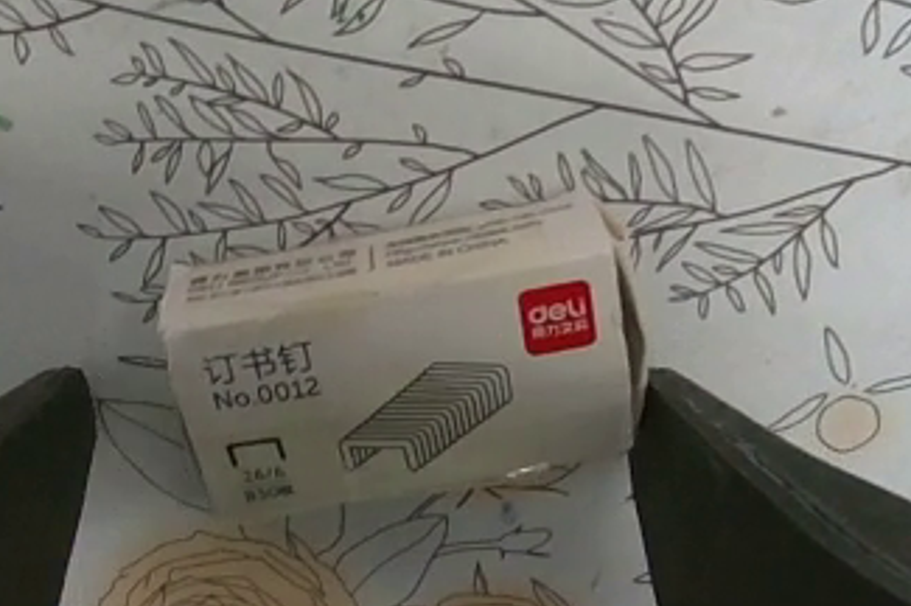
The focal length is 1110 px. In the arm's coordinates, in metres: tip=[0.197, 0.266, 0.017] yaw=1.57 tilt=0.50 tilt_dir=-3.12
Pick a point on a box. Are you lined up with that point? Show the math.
Box: pixel (444, 354)
Spot straight below the gripper: (358, 398)
Offset right in the image ≈ 0.011 m
Offset up in the image ≈ 0.013 m
Image right, in the arm's axes = (cos(yaw), sin(yaw)) = (cos(1.57), sin(1.57)) = (0.001, 1.000)
Image up, in the arm's axes = (-sin(yaw), cos(yaw)) = (-1.000, 0.001)
Move = offset right × image right + offset up × image up = 0.011 × (0.001, 1.000) + 0.013 × (-1.000, 0.001) = (-0.013, 0.011) m
Target = tip + move = (0.197, 0.266) + (-0.013, 0.011) = (0.184, 0.277) m
Length of the move = √((-0.013)² + 0.011²) = 0.017 m
Lined up (within 0.02 m)? 0.017 < 0.02, so yes
